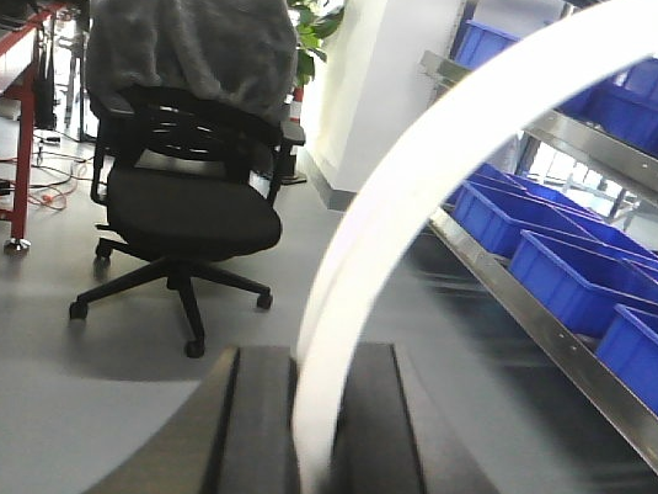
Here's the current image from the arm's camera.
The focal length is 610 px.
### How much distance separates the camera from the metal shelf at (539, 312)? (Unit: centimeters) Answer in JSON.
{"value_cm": 190.4}

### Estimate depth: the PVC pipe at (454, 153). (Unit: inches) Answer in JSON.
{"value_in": 3.1}

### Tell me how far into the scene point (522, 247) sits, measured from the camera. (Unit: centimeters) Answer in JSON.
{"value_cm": 206.3}

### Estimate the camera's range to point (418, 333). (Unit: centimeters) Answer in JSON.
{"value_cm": 229.3}

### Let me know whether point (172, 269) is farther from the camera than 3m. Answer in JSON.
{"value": false}

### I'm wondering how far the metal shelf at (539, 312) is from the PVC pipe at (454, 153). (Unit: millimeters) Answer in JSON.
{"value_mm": 1937}

